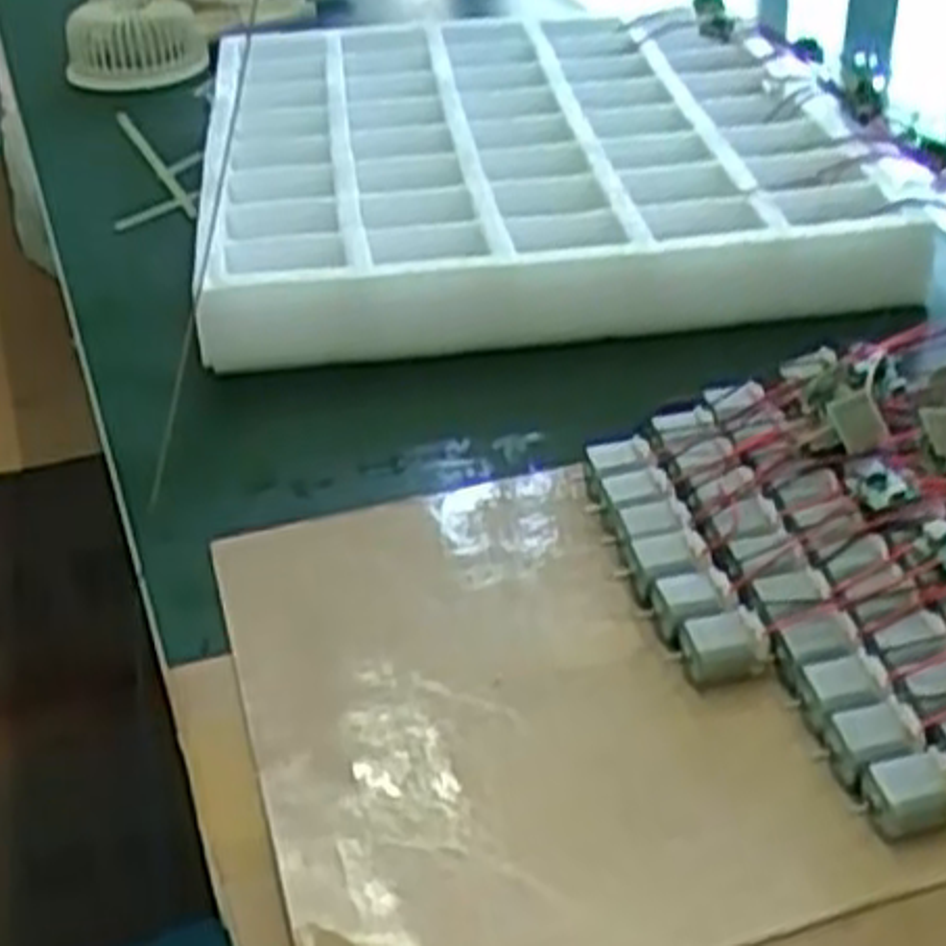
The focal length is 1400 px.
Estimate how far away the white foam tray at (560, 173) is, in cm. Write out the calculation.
Edges: (193, 288), (932, 223)
Real span ≈ 35.9 cm
Span in the image = √((932 − 193)² + (288 − 223)²) = 742 px
Depth = focal length × real span ÷ span in the image = 1400 × 35.9 ÷ 742 = 67.7 cm
